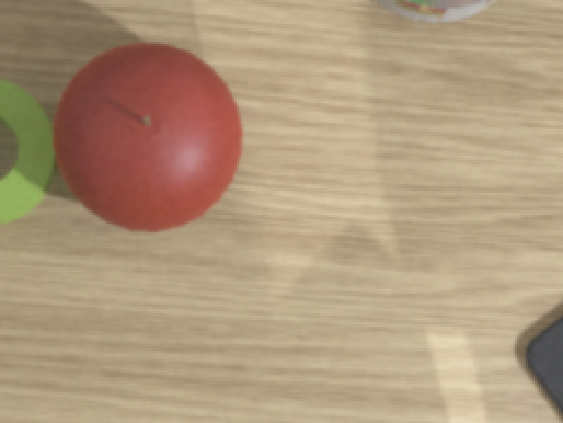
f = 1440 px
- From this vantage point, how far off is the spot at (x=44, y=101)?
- ~64.0 cm
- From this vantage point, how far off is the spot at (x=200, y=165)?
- ~57.7 cm
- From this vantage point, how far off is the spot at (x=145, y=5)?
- ~64.8 cm
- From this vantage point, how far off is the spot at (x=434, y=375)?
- ~64.1 cm
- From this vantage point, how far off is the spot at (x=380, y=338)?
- ~64.1 cm
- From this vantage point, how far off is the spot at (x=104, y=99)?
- ~57.3 cm
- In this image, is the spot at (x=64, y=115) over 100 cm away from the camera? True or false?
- False
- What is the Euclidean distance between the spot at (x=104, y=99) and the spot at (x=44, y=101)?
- ~7.6 cm
